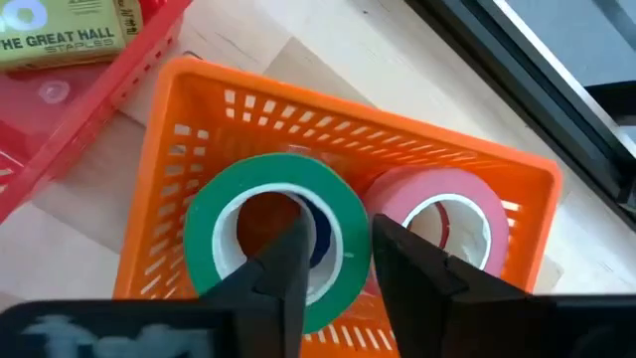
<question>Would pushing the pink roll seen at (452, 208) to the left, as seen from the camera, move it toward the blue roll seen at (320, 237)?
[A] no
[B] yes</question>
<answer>B</answer>
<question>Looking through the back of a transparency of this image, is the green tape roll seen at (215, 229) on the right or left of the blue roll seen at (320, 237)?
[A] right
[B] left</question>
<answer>A</answer>
